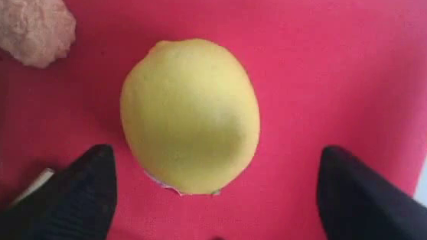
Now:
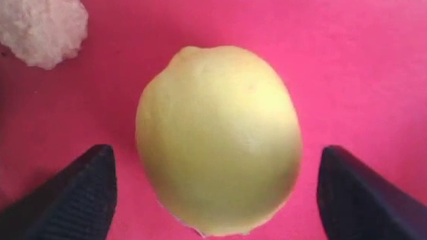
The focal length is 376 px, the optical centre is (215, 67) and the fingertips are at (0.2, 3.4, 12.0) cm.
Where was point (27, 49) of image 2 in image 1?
[24, 50]
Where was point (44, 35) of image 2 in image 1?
[39, 39]
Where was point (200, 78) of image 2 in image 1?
[171, 62]
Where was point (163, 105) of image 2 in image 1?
[142, 85]
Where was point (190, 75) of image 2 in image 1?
[163, 60]
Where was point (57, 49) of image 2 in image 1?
[50, 50]
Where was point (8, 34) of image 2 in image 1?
[7, 39]
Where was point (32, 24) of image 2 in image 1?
[29, 29]
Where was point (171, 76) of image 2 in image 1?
[147, 62]
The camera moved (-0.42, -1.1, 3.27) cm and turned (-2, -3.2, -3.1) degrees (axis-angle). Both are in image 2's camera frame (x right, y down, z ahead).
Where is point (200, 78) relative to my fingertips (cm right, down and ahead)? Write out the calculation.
Match in image 1: (171, 62)
Lens distortion: small
With the camera's turn undone = (171, 62) rotated by (2, 3.2, 3.1) degrees = (193, 47)
Disparity in y = 47 − 78 = -31 px
Pixels from centre = 47 − 67 = -20 px
Depth = (focal length × move down − pixels from centre × move ahead) / disparity = (376 × (-1.1) − (-20) × 3.27) / (-31) = (-413.6 − (-65.4)) / (-31) = -348.2 / (-31) = 11.2 cm
Right of the camera = (x − centre x) × depth / focal length = (200 − 215) × 11.2 / 376 = -0.4 cm
Down from the camera = (y − centre y) × depth / focal length = (78 − 67) × 11.2 / 376 = 0.3 cm
Offset = (right, down, depth) − fingertips = (-0.4, 0.3, 11.2) − (0.2, 3.4, 12.0) = (-0.6, -3.1, -0.8) cm
Would the fingertips close on that exact spot? no
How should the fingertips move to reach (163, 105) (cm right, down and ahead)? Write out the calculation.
Match in image 1: (142, 85)
Lens distortion: small
With the camera's turn undone = (142, 85) rotated by (2, 3.2, 3.1) degrees = (163, 68)
Disparity in y = 68 − 105 = -37 px
Pixels from centre = 68 − 67 = 1 px
Depth = (focal length × move down − pixels from centre × move ahead) / disparity = (376 × (-1.1) − 1 × 3.27) / (-37) = (-413.6 − 3.27) / (-37) = -416.87 / (-37) = 11.3 cm
Right of the camera = (x − centre x) × depth / focal length = (163 − 215) × 11.3 / 376 = -1.6 cm
Down from the camera = (y − centre y) × depth / focal length = (105 − 67) × 11.3 / 376 = 1.1 cm
Offset = (right, down, depth) − fingertips = (-1.6, 1.1, 11.3) − (0.2, 3.4, 12.0) = (-1.8, -2.3, -0.7) cm
Would the fingertips close on that exact spot? no
